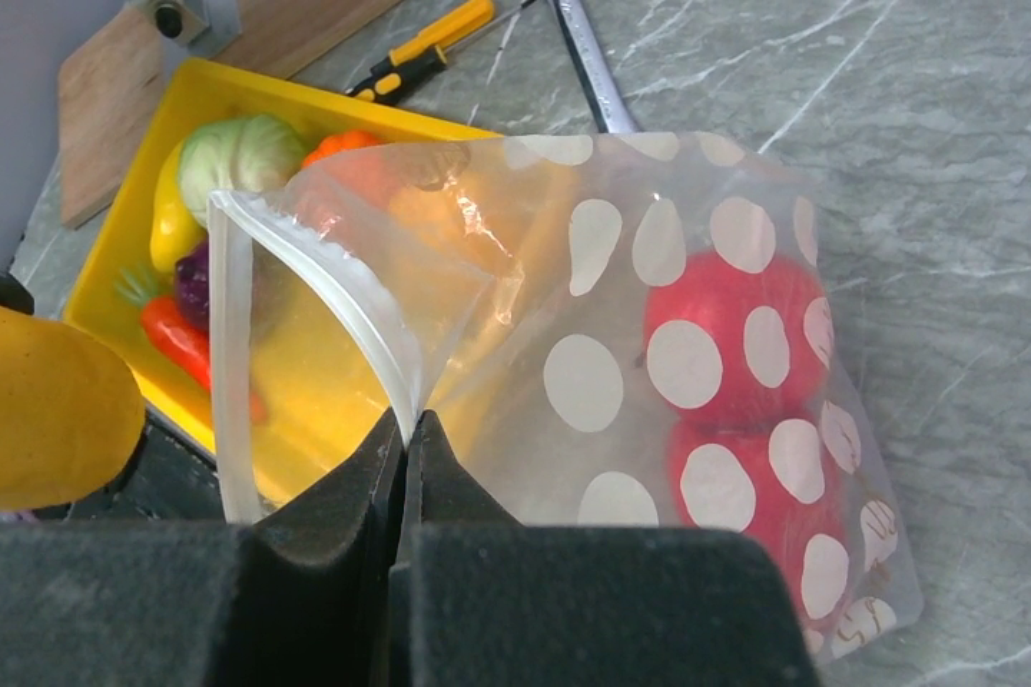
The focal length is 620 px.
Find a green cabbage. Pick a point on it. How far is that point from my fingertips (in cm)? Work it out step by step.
Where the fingertips would meet: at (411, 419), depth ≈ 14.9 cm
Green cabbage: at (244, 153), depth ≈ 41.3 cm
Forward = object depth − fingertip depth = 41.3 − 14.9 = 26.4 cm
Right of the fingertips ≈ -12.2 cm
Down from the fingertips ≈ -14.3 cm
Distance = √(forward² + right² + down²) = √(26.4² + (-12.2)² + (-14.3)²) = 32.4 cm
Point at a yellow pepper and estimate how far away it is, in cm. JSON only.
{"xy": [7, 394], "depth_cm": 15.6}
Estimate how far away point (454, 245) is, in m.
0.167
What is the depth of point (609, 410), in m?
0.181
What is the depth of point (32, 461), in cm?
16.4
